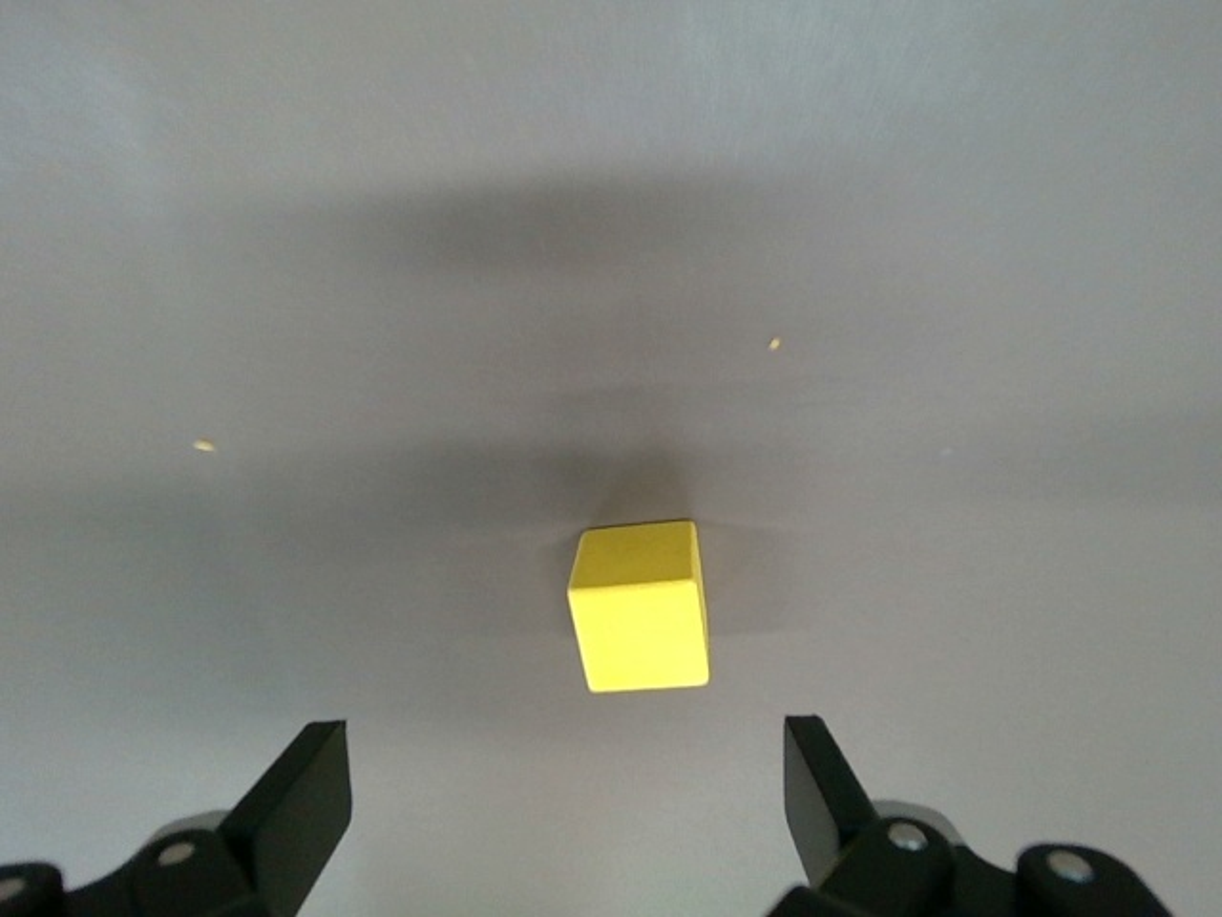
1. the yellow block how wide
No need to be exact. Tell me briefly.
Best guess: 0.05 meters.
